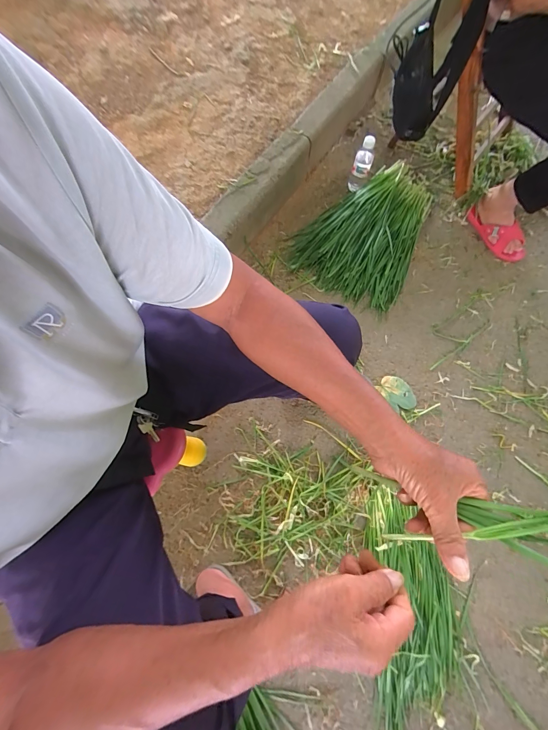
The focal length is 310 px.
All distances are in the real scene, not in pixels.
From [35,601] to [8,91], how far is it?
1.486 ft

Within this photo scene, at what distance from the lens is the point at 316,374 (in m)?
0.335

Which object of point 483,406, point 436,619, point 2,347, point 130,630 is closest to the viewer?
point 2,347

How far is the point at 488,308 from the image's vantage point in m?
0.960

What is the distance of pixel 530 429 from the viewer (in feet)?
2.795

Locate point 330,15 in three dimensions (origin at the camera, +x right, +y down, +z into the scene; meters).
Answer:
(0.222, -1.369, 1.226)

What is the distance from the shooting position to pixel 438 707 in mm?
655

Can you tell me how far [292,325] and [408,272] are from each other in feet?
2.616

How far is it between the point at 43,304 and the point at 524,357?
1.127m

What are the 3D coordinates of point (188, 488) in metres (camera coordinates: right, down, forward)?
(-0.214, 0.311, 0.789)

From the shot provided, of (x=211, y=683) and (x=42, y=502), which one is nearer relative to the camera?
(x=211, y=683)

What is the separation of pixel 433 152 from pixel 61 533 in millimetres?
1448

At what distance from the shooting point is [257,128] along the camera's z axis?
1.004 m

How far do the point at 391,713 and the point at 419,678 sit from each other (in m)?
0.089

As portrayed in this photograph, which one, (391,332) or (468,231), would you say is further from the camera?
(468,231)

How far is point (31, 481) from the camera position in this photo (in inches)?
11.25

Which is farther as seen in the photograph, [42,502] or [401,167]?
[401,167]

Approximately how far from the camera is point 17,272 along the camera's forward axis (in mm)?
203

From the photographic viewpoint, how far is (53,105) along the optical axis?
0.181m

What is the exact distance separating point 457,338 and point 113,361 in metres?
0.924

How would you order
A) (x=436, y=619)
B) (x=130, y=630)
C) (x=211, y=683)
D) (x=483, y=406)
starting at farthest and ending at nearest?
(x=483, y=406) → (x=436, y=619) → (x=130, y=630) → (x=211, y=683)

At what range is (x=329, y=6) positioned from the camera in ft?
4.098

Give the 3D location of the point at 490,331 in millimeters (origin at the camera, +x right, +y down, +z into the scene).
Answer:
(645, -99, 937)
